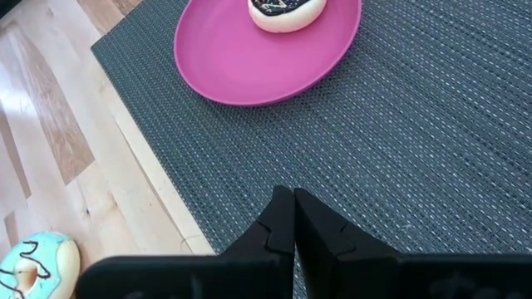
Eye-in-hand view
- So if I just push forward from here, do I pass within 2 inches of the tiny cream donut @ <281, 16>?
(A) No
(B) Yes
- A
- Would the gripper have to move left or right to meet the light blue donut @ <46, 240>?
(A) left
(B) right
- A
- What's the left-right separation from the fingertips to the pink plate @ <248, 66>?
(A) left 1.2 inches
(B) right 1.2 inches
- A
- Along the tool's pointing axis, how far past the tip is the tiny cream donut @ <281, 16>?
(A) 3.7 inches
(B) 7.6 inches
(C) 1.9 inches
- B
- Which vertical way does the arm shift, in its camera's picture, to aim straight at the pink plate?
(A) up
(B) down
- A
